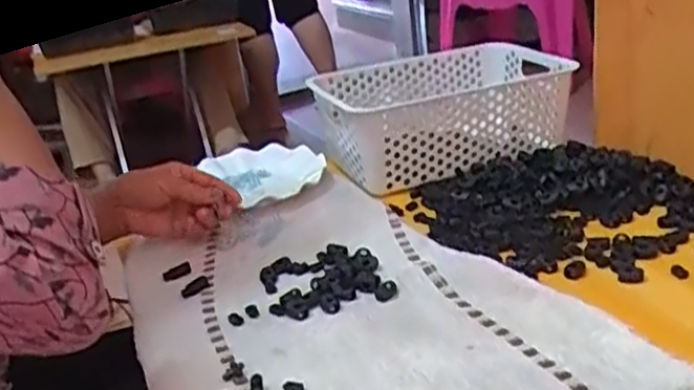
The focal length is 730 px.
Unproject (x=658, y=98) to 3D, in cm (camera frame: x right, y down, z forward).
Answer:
(35.4, -11.0, 83.1)

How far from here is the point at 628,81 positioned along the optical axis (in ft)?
2.705

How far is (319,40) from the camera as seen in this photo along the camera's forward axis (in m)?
2.418

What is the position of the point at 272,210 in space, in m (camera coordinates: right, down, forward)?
(-0.087, 0.018, 0.855)

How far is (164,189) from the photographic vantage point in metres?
0.721

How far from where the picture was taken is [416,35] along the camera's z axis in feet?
9.034

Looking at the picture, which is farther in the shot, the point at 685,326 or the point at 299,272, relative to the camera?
the point at 299,272

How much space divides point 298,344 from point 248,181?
350 millimetres

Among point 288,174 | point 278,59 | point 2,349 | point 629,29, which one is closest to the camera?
point 2,349

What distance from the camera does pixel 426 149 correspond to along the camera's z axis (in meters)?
0.852

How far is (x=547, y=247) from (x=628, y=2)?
30.0 centimetres

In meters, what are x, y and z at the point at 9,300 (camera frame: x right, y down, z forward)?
(-0.198, 0.062, 0.430)

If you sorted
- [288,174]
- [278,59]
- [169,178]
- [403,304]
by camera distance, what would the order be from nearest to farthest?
[403,304], [169,178], [288,174], [278,59]

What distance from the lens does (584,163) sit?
80.0 centimetres

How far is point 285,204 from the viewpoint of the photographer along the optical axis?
2.814 feet

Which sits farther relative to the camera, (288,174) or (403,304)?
(288,174)

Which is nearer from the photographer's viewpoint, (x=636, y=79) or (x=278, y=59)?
(x=636, y=79)

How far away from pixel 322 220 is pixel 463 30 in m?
2.083

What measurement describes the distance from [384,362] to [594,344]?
0.162m

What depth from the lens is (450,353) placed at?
1.863 feet

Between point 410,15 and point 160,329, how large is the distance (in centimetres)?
225.7

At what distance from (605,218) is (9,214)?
0.552 m

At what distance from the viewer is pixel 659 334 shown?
0.591 m
